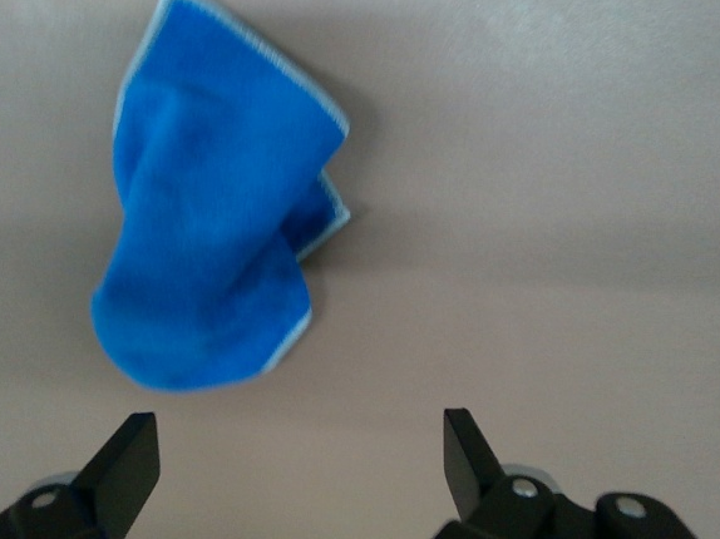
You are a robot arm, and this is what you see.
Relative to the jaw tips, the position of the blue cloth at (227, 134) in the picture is higher.
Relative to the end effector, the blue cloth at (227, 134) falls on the left.
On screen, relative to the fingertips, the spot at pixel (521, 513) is lower.
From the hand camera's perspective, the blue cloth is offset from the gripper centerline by 10.3 cm up.
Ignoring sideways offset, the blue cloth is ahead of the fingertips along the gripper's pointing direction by 9.4 cm.
